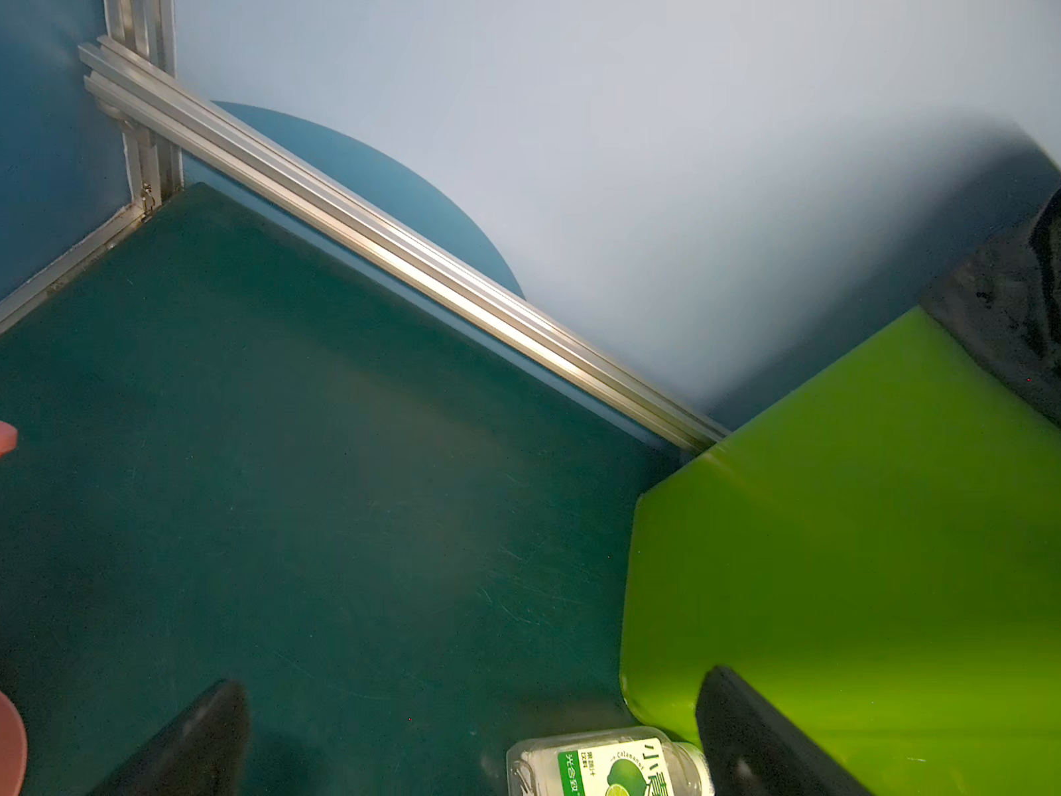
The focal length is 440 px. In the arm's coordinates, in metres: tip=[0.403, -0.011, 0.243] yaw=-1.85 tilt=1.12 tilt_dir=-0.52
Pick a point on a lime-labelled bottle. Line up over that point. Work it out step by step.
Lime-labelled bottle: at (603, 761)
Where the gripper would land: (292, 739)
Gap right in the picture ~ 0.197 m
Gap up in the picture ~ -0.013 m
Picture right, in the arm's axes = (cos(yaw), sin(yaw)) = (cos(-1.85), sin(-1.85)) = (-0.276, -0.961)
Picture up, in the arm's axes = (-sin(yaw), cos(yaw)) = (0.961, -0.276)
Move = gap right * picture right + gap up * picture up = 0.197 * (-0.276, -0.961) + (-0.013) * (0.961, -0.276) = (-0.067, -0.186) m
Goal = tip + move = (0.403, -0.011) + (-0.067, -0.186) = (0.336, -0.197) m
Distance to move = sqrt((-0.067)**2 + (-0.186)**2) = 0.198 m
Lined up before moving (within 0.02 m)? 0.198 >= 0.02, so no
